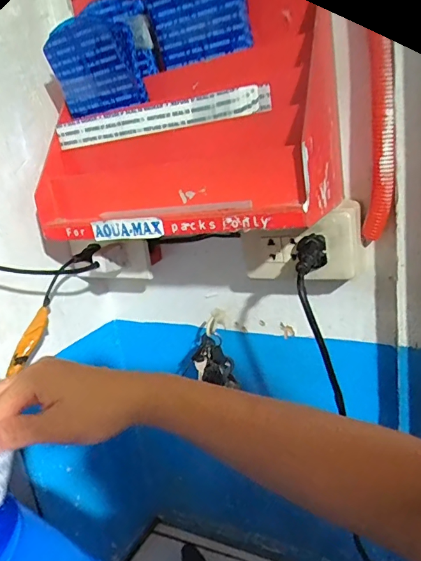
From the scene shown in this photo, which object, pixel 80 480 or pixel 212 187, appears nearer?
pixel 212 187

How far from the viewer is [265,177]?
15.70 inches

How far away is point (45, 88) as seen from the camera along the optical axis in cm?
55.9

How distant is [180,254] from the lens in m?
0.587

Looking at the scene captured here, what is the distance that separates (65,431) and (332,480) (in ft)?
0.624

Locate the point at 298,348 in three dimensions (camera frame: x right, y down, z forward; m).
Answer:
(0.108, 0.084, 0.549)

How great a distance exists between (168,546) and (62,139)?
2.184 feet

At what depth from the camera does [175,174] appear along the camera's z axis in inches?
18.16

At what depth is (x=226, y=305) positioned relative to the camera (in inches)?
22.83

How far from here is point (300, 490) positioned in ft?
1.066

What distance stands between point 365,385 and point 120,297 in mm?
357

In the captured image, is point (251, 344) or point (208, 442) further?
point (251, 344)

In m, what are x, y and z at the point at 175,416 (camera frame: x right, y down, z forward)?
(-0.026, 0.100, 0.329)

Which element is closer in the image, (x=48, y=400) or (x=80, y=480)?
(x=48, y=400)

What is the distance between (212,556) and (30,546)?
49.9 centimetres

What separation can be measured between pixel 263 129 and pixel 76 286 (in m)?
0.356

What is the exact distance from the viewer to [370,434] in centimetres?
32.5

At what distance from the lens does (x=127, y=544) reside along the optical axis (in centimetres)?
73.2

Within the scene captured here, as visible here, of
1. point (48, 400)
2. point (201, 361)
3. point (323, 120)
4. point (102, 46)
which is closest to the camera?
point (48, 400)

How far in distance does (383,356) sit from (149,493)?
0.503m

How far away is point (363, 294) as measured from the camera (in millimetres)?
499

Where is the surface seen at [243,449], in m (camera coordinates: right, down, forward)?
(0.025, 0.125, 0.328)

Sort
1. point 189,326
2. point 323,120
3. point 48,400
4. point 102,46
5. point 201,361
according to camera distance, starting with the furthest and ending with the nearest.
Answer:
point 189,326 → point 201,361 → point 102,46 → point 323,120 → point 48,400
